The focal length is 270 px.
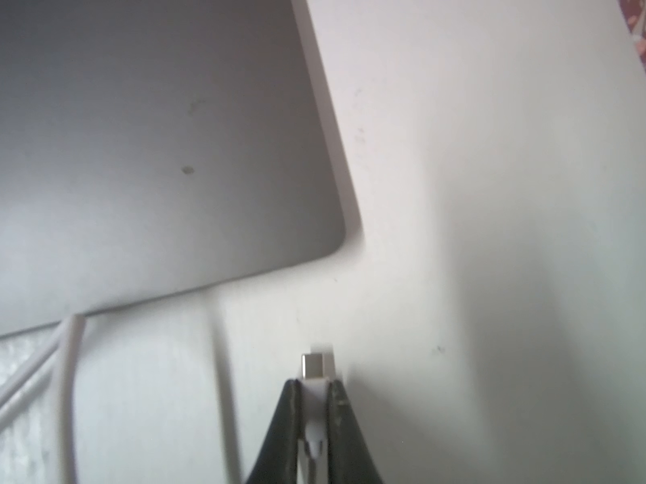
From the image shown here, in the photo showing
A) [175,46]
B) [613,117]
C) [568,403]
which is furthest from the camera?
[613,117]

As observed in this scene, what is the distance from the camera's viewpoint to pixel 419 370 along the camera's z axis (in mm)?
107

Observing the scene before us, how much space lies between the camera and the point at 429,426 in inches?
4.10

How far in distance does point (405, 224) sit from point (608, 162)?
125 mm

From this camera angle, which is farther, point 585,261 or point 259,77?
point 585,261

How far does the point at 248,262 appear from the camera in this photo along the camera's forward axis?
3.53 inches

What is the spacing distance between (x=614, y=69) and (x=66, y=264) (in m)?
0.280

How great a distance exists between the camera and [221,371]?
0.090m

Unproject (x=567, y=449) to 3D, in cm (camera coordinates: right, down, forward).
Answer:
(9.9, 7.9, 11.6)

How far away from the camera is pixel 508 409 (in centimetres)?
11.3

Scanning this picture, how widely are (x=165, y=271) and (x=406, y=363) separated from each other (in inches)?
3.60

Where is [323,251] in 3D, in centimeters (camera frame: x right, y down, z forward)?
(0.0, 0.3, 9.6)

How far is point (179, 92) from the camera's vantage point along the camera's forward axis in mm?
94

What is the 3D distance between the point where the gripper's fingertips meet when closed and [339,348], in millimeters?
18

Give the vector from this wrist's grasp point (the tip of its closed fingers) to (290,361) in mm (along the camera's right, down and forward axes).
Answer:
(-7, -11, 0)

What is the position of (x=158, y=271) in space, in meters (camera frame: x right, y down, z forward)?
(-0.052, 0.009, 0.083)

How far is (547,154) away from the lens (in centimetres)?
14.3

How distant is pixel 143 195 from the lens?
85 mm

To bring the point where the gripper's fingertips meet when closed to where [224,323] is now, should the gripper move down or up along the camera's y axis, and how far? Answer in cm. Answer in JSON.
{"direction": "up", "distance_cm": 2.4}

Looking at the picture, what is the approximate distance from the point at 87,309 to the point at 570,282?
0.191 metres

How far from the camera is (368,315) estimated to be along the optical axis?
105 mm

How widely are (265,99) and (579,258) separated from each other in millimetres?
158

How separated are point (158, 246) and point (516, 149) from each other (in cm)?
16.2

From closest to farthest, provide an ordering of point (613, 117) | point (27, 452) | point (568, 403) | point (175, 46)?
1. point (27, 452)
2. point (175, 46)
3. point (568, 403)
4. point (613, 117)

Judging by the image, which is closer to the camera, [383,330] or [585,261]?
[383,330]

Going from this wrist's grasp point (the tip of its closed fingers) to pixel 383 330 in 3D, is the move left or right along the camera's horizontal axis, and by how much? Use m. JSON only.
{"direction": "right", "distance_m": 0.028}

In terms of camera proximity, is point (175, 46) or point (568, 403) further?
point (568, 403)
